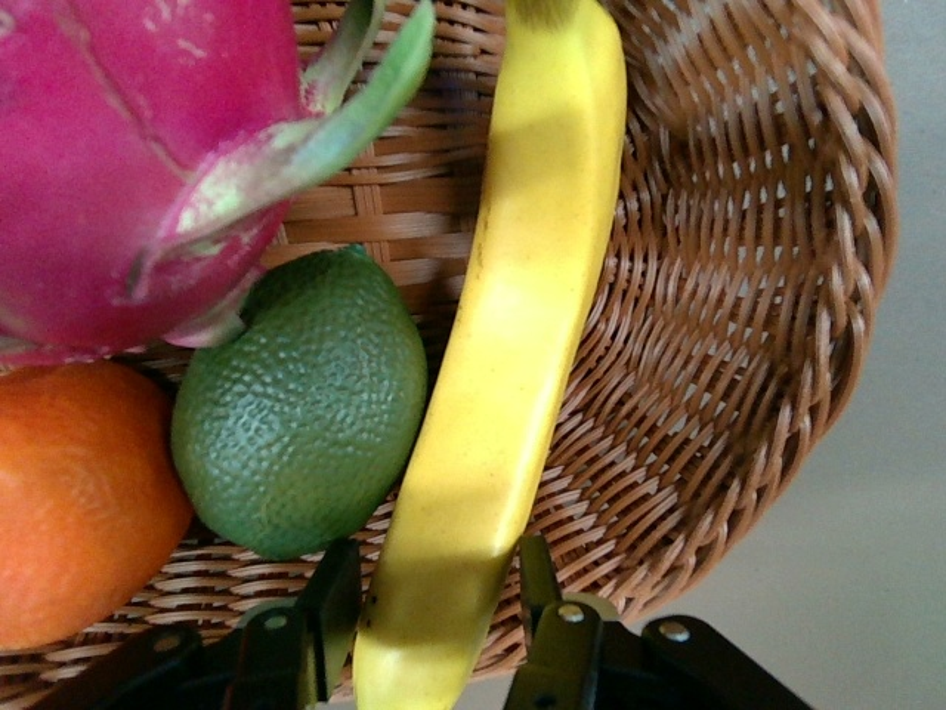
Provide the 3D position vector of the green citrus in the camera's frame, axes x right, y up, z forward, in centimeters.
(-4.1, -1.5, 13.6)

